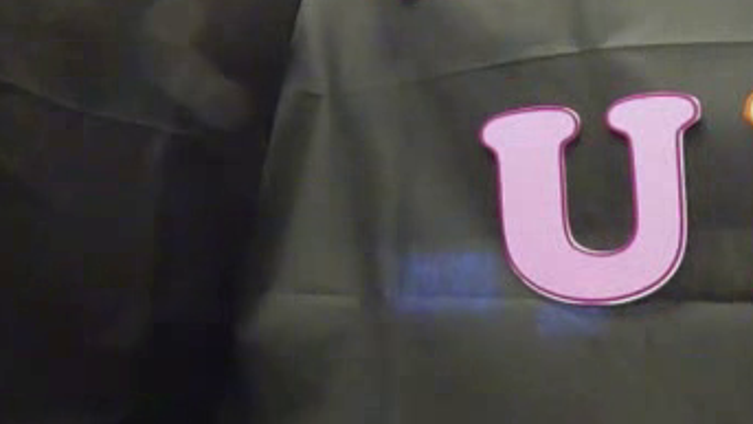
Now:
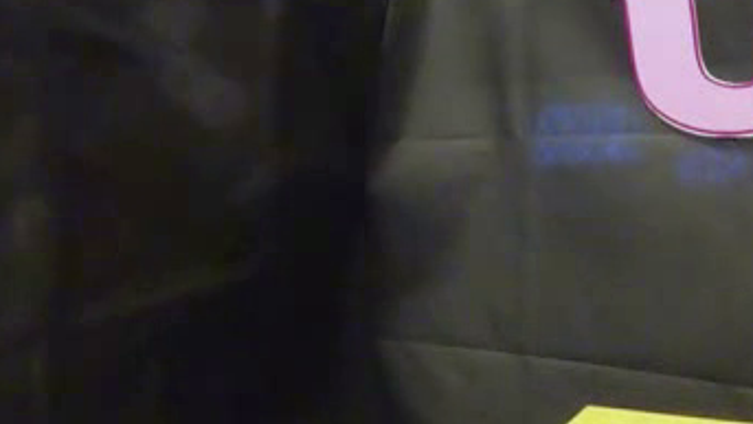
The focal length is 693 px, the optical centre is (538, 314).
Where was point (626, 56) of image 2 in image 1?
[496, 220]
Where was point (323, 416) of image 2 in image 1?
out of view
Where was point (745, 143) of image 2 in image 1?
[606, 310]
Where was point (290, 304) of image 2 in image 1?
out of view
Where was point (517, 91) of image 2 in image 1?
[385, 246]
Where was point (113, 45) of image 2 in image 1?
[5, 172]
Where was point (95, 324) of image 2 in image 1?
out of view
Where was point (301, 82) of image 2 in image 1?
[178, 224]
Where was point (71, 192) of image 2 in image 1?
out of view
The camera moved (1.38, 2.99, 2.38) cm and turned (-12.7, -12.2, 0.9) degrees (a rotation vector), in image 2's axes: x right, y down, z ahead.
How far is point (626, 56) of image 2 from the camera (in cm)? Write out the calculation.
Same point in image 1: (496, 220)
Lens distortion: too large to triangulate
Estimated depth ≈ 83.4 cm
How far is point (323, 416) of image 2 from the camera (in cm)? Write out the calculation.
Same point in image 1: out of view, so can't triangulate
Estimated depth ≈ 92.6 cm
